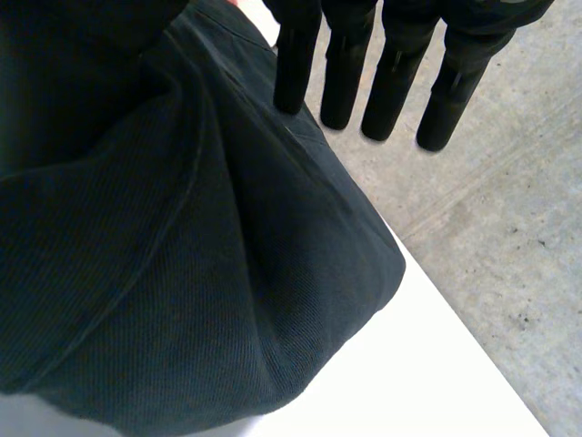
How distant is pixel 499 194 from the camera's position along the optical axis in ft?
1.895

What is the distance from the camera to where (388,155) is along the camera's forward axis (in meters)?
0.690

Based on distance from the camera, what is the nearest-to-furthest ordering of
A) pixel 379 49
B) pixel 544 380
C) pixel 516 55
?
pixel 544 380, pixel 516 55, pixel 379 49

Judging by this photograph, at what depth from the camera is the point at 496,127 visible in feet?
1.957

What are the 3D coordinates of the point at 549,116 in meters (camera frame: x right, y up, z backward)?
(0.412, 0.155, -0.558)

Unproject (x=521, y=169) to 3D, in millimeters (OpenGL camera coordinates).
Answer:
(373, 73, -567)

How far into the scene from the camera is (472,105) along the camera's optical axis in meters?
0.622

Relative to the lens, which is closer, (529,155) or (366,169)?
(529,155)

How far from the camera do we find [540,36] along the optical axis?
0.584 m

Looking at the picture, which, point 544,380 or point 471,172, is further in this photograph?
point 471,172

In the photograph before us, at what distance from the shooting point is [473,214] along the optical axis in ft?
1.949

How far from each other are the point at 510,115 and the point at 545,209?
0.544ft

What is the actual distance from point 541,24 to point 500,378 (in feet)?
1.855

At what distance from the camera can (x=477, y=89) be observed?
24.43 inches

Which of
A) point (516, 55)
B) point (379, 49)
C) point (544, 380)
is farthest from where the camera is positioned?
point (379, 49)

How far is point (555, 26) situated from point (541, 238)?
34.6 centimetres

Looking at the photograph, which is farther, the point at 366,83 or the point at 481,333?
the point at 366,83

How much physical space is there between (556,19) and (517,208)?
316mm

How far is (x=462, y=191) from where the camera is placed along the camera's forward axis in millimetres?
609

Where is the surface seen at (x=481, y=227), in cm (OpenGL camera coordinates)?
(31.8, -1.9, -58.4)

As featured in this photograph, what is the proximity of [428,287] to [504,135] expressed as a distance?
0.930 ft

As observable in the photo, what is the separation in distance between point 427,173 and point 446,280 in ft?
0.628

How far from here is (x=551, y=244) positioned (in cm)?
53.0
